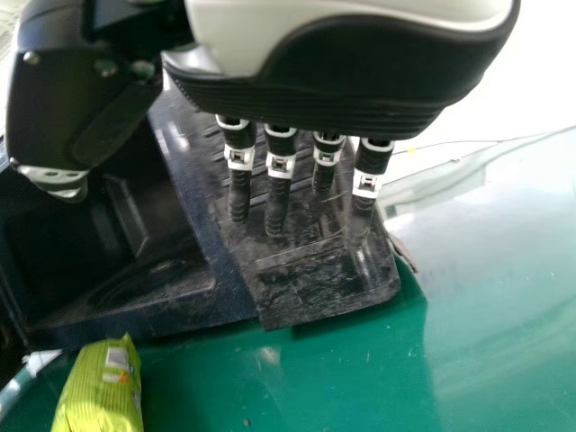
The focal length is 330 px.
At what distance from the camera does the surface at (222, 283) appear?
A: 27 cm
B: 14 cm
A
Estimate, in the real 3D scene, the distance from the surface at (406, 371) to the surface at (27, 295).
A: 45 cm
B: 9 cm
C: 21 cm
D: 4 cm
A
What is the depth value of the surface at (406, 371)?
A: 36 cm
B: 17 cm
C: 79 cm
B
Find the depth of the surface at (334, 218).
A: 10 cm
B: 21 cm
C: 5 cm
B
The surface at (130, 225) vs the surface at (382, 412), which is nearer the lens?
A: the surface at (382, 412)
B: the surface at (130, 225)
A
Tell me the distance from the camera to the surface at (108, 193).
A: 29 cm
B: 16 cm
C: 54 cm
C
How much distance separates the camera from the surface at (27, 295)?
A: 33 cm
B: 70 cm
C: 147 cm
D: 308 cm
A
